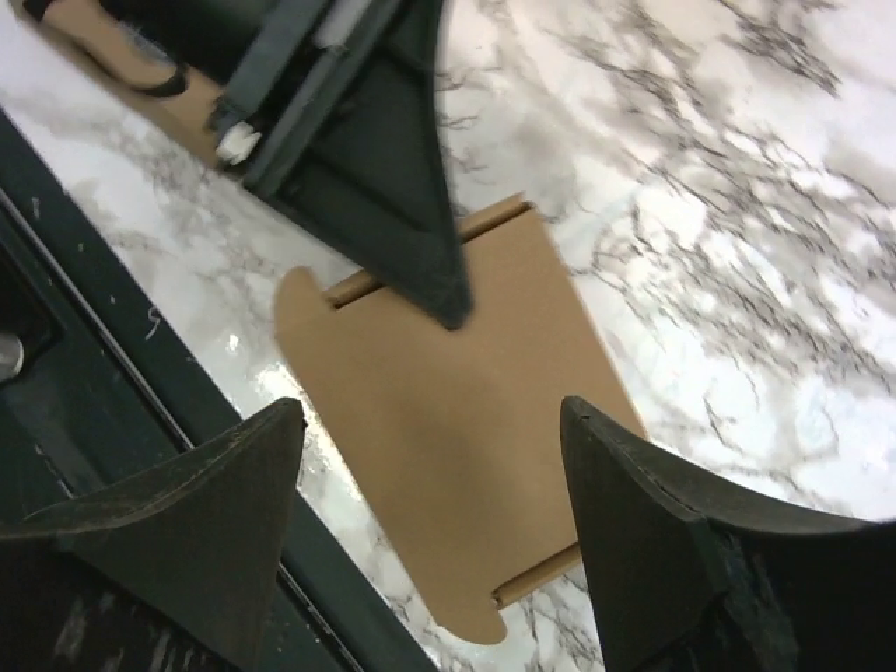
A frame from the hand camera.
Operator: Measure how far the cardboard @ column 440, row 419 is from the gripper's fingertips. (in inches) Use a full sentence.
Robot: The Euclidean distance from the gripper fingertips to the cardboard @ column 440, row 419 is 2.0 inches.
